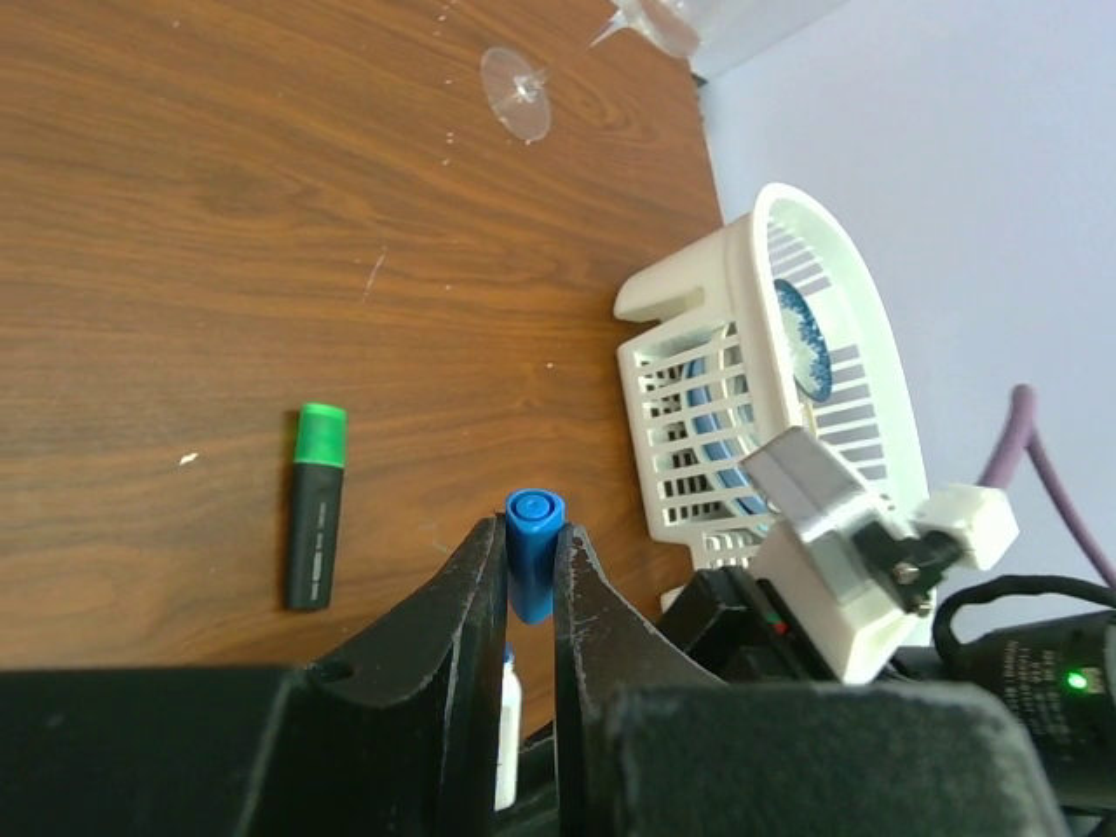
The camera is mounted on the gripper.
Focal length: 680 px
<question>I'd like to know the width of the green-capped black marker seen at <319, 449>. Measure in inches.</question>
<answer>0.9 in.</answer>
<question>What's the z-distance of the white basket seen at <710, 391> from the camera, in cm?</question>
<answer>52.5 cm.</answer>
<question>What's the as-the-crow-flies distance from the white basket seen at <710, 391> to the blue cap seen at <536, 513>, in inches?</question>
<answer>16.1 in.</answer>
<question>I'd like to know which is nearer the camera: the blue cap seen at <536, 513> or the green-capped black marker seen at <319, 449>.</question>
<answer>The blue cap.</answer>
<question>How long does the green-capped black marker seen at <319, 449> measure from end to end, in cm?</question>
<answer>10.4 cm.</answer>
